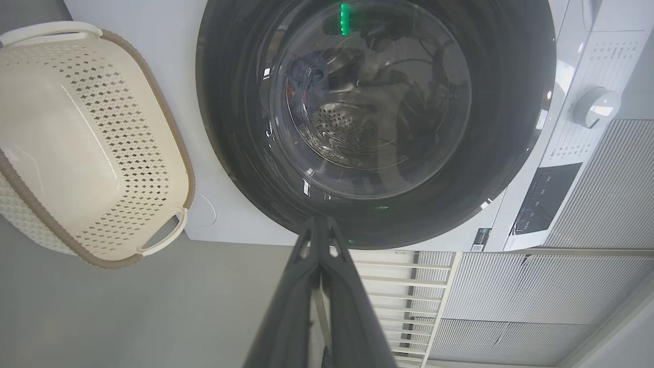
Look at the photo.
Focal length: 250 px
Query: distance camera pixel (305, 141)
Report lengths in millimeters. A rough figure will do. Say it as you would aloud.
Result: Four hundred twenty-two millimetres.
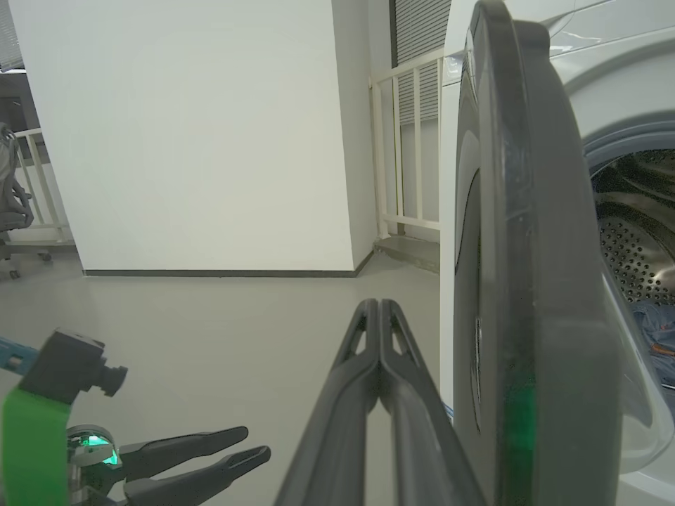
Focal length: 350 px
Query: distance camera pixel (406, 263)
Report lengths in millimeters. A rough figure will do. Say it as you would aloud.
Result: One thousand seven hundred four millimetres.
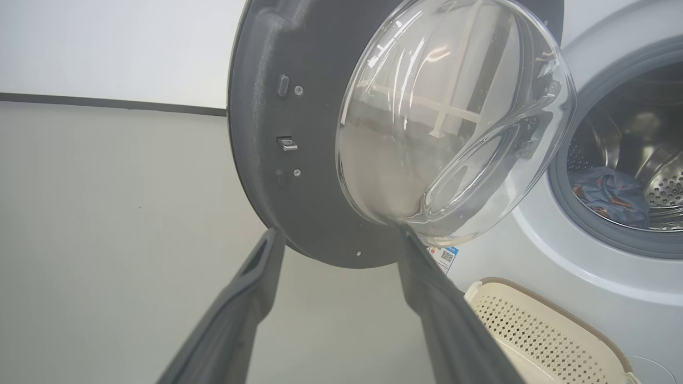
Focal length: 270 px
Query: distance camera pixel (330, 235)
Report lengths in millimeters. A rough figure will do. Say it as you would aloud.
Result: Three hundred twenty-two millimetres.
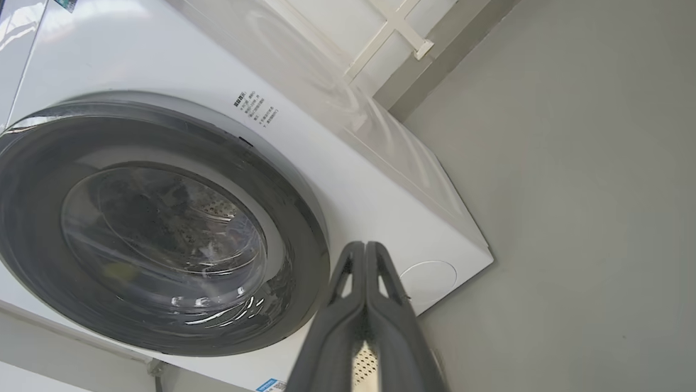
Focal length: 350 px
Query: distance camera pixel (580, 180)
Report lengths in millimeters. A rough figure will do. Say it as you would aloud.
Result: Five hundred nine millimetres.
